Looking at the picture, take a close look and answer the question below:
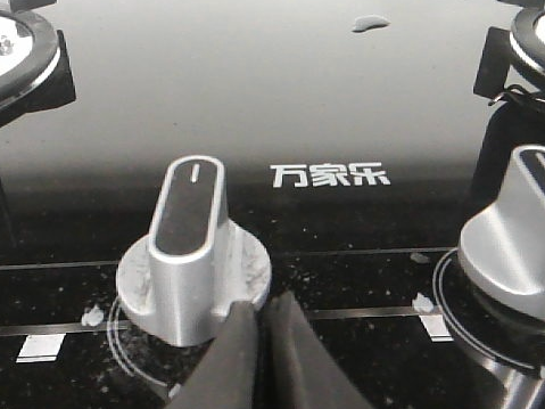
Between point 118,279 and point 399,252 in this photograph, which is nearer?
point 118,279

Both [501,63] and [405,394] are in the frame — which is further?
[501,63]

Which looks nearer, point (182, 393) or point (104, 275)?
point (182, 393)

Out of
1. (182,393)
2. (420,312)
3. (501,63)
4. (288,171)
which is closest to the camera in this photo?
(182,393)

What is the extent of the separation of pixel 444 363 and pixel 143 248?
91mm

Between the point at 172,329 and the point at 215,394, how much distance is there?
0.06 meters

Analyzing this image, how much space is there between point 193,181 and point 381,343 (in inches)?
2.78

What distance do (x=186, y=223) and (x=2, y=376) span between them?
0.07 meters

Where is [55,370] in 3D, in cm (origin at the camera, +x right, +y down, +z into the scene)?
(-5.9, 4.5, 15.4)

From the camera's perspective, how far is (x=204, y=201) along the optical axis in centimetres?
14.5

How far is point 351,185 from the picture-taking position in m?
0.23

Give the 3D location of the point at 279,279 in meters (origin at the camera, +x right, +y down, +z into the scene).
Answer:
(0.002, 0.024, 0.183)

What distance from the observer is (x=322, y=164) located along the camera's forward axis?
238 mm

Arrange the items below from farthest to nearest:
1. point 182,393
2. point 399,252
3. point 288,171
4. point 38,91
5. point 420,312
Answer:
point 38,91, point 288,171, point 399,252, point 420,312, point 182,393

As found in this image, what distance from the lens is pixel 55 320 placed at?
0.551 ft

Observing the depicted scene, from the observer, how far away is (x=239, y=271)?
15.5cm

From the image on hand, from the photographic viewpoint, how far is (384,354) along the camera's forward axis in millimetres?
160

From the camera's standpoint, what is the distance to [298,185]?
225 mm

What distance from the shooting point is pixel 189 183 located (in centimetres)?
15.1

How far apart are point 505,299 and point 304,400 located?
0.324ft

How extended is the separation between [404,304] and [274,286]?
0.133 ft

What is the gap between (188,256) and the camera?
0.423ft

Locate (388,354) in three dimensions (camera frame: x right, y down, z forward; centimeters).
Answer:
(3.2, 4.2, 16.0)
